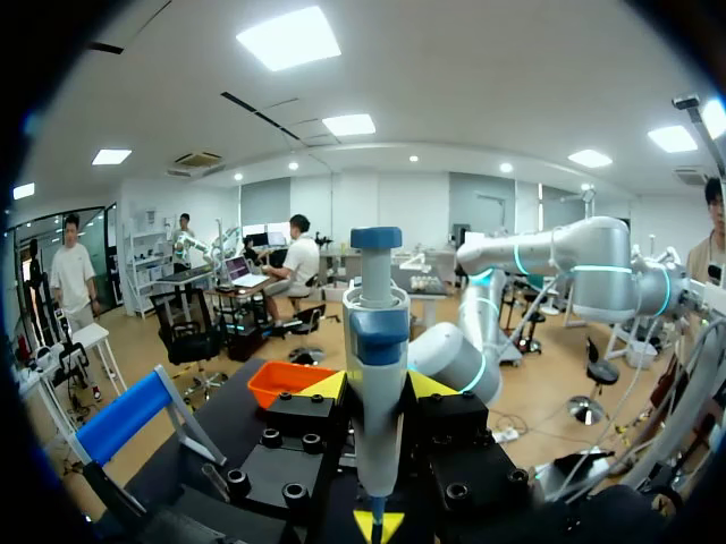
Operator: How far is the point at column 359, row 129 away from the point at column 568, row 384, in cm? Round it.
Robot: They're about 381 cm apart.
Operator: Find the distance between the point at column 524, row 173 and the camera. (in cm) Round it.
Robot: 397 cm.
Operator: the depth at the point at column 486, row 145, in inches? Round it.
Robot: It's roughly 121 in from the lens.
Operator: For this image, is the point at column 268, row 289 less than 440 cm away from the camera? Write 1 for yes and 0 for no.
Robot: 1
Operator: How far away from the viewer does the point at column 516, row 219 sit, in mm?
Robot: Maybe 4778 mm.
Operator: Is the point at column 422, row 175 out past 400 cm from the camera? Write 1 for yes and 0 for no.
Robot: 1
